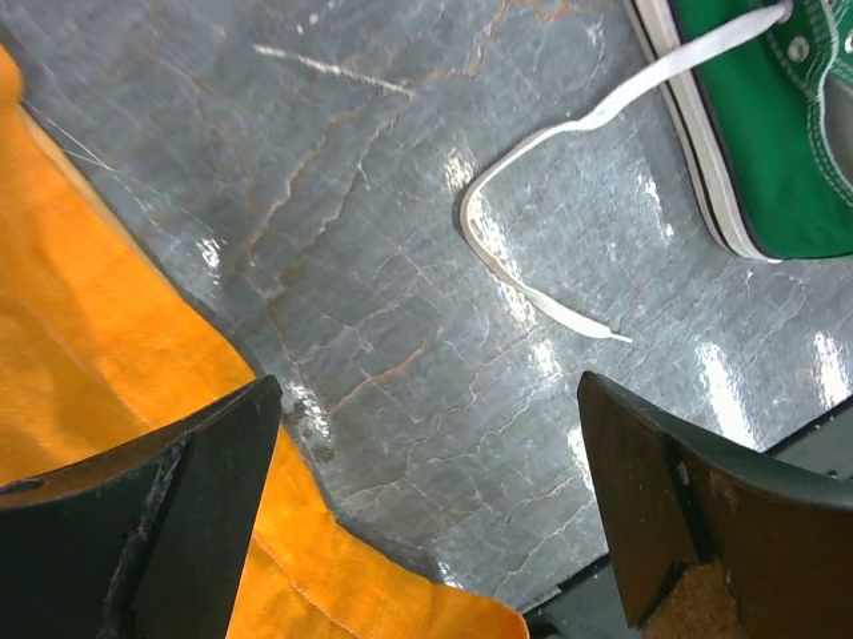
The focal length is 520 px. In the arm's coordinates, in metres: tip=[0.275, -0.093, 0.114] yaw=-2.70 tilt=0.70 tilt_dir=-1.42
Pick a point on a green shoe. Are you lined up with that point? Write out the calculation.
Green shoe: pixel (763, 113)
Where the gripper would land if it went straight down: (378, 313)
Offset right in the picture ≈ 0.171 m
Offset up in the picture ≈ 0.091 m
Picture right, in the arm's axes = (cos(yaw), sin(yaw)) = (cos(-2.70), sin(-2.70)) = (-0.904, -0.427)
Picture up, in the arm's axes = (-sin(yaw), cos(yaw)) = (0.427, -0.904)
Move = offset right × picture right + offset up × picture up = 0.171 × (-0.904, -0.427) + 0.091 × (0.427, -0.904) = (-0.116, -0.155) m
Target = tip + move = (0.275, -0.093) + (-0.116, -0.155) = (0.159, -0.248) m
Distance to move = √((-0.116)² + (-0.155)²) = 0.194 m
Lined up (within 0.02 m)? 0.194 ≥ 0.02, so no
